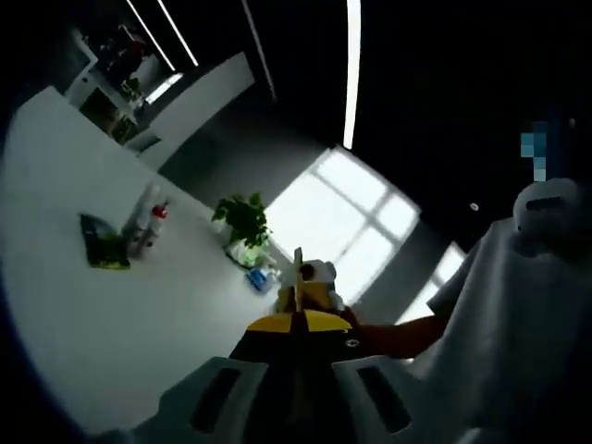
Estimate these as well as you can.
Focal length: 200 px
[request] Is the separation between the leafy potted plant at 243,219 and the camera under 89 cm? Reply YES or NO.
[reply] NO
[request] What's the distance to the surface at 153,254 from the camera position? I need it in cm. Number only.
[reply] 42.7
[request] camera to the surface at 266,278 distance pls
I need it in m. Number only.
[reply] 1.025
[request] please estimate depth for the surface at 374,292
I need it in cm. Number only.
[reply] 232.8
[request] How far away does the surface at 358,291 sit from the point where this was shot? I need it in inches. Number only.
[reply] 93.2
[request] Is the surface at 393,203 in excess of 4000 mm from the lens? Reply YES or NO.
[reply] NO
